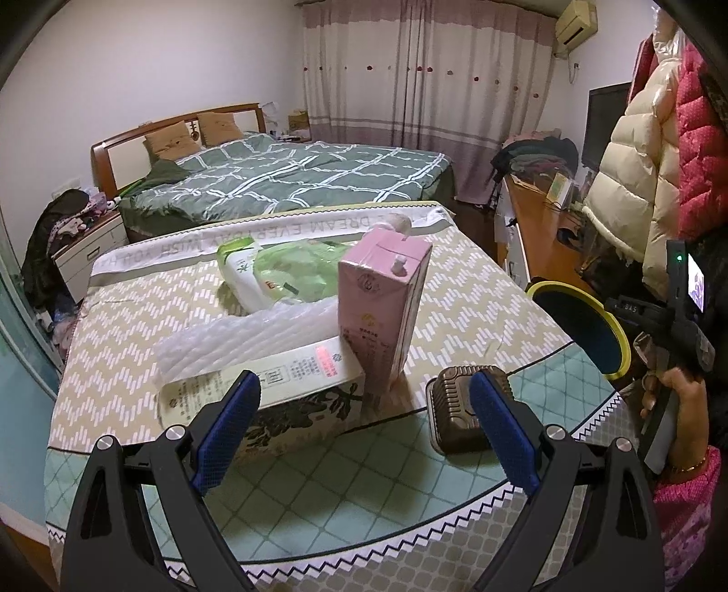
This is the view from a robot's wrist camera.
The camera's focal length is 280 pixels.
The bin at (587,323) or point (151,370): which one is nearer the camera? Point (151,370)
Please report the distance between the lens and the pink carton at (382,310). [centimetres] 14.3 centimetres
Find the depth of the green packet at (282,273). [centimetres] 24.1 centimetres
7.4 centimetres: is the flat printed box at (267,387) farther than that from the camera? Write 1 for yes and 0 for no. 1
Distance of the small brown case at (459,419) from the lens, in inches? 6.7 inches
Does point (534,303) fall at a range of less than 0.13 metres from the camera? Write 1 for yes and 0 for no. 0
